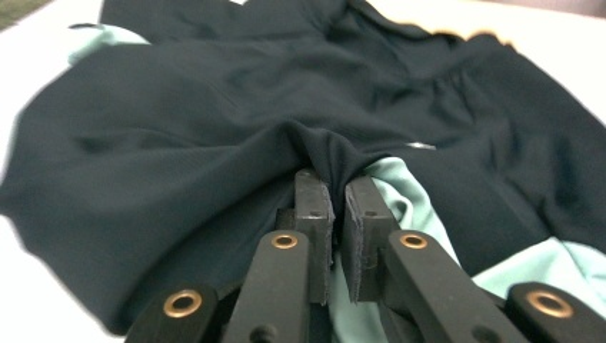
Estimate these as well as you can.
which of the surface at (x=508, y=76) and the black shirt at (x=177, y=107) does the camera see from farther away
the surface at (x=508, y=76)

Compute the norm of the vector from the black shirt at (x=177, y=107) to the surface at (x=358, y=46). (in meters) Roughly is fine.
approximately 0.15 meters

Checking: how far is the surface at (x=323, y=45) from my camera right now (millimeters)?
approximately 235 millimeters

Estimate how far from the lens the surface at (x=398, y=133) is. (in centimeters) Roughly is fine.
approximately 18 centimeters

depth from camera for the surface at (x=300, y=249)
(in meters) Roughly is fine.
approximately 0.07 meters

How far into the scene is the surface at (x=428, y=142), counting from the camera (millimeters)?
approximately 185 millimeters

